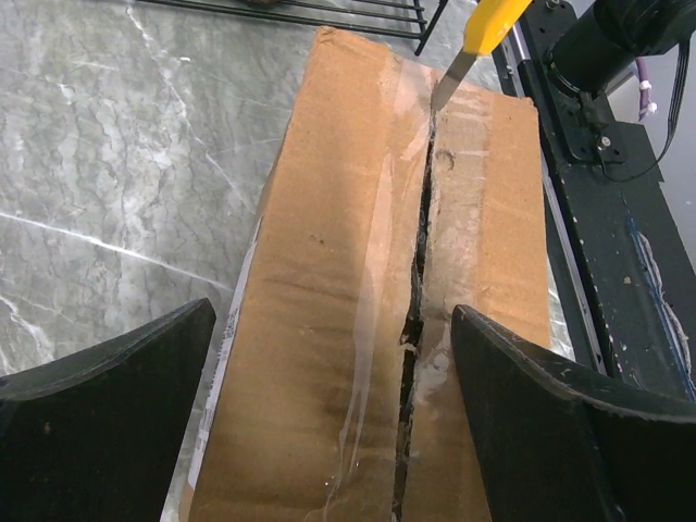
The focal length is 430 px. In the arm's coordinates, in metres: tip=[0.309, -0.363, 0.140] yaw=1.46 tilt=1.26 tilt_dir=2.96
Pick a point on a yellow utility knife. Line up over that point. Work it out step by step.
Yellow utility knife: at (494, 16)
Going straight down, the gripper lands at: (329, 314)
Gap right in the picture ≈ 0.042 m
Gap up in the picture ≈ 0.091 m
Picture right, in the arm's axes = (cos(yaw), sin(yaw)) = (cos(1.46), sin(1.46)) = (0.111, 0.994)
Picture up, in the arm's axes = (-sin(yaw), cos(yaw)) = (-0.994, 0.111)
Move = gap right · picture right + gap up · picture up = 0.042 · (0.111, 0.994) + 0.091 · (-0.994, 0.111) = (-0.086, 0.052) m
New position = tip + move = (0.309, -0.363) + (-0.086, 0.052) = (0.223, -0.311) m
Length of the move = √((-0.086)² + 0.052²) = 0.100 m
Lined up before moving (within 0.02 m)? 0.100 ≥ 0.02, so no
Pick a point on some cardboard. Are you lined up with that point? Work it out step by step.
Cardboard: at (298, 446)
Going straight down, the gripper lands at: (329, 314)
Gap right in the picture ≈ -0.010 m
Gap up in the picture ≈ -0.042 m
Picture right, in the arm's axes = (cos(yaw), sin(yaw)) = (cos(1.46), sin(1.46)) = (0.111, 0.994)
Picture up, in the arm's axes = (-sin(yaw), cos(yaw)) = (-0.994, 0.111)
Move = gap right · picture right + gap up · picture up = -0.010 · (0.111, 0.994) + (-0.042) · (-0.994, 0.111) = (0.041, -0.015) m
New position = tip + move = (0.309, -0.363) + (0.041, -0.015) = (0.350, -0.378) m
Length of the move = √(0.041² + (-0.015)²) = 0.044 m
Lined up (within 0.02 m)? 0.044 ≥ 0.02, so no
